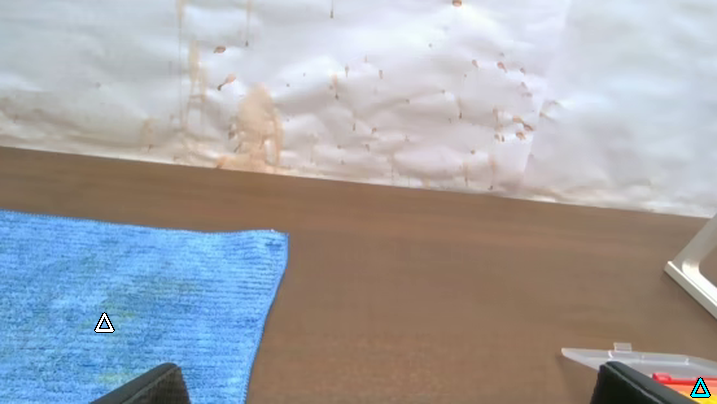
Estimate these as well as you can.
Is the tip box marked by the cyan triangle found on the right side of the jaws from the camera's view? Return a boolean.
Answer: true
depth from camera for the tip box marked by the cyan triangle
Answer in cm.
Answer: 27.0 centimetres
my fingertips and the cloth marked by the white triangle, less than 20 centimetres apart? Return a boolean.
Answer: false
